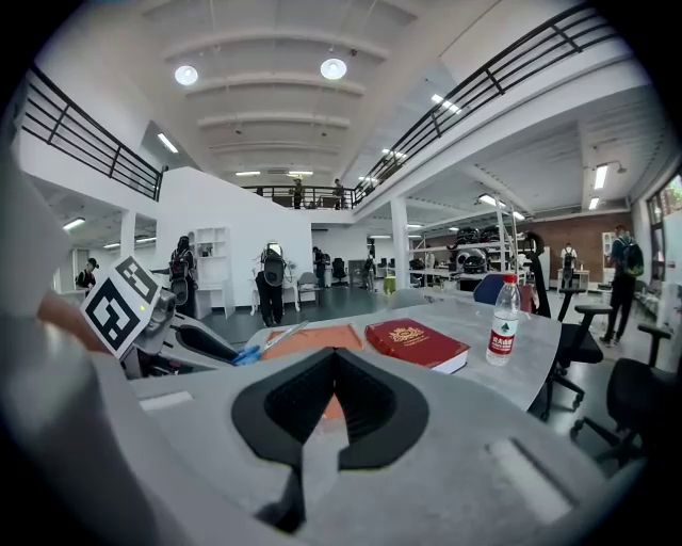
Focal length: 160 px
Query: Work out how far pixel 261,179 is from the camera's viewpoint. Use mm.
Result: Approximately 5288mm.
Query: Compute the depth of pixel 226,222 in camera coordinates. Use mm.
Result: About 3091mm from the camera.
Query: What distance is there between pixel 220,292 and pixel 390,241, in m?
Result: Best guess: 5.401m.
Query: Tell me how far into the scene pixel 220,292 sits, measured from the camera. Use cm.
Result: Maybe 307.8cm.
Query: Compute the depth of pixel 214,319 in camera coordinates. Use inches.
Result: About 104.7in.
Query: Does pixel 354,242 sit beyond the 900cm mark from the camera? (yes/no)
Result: no
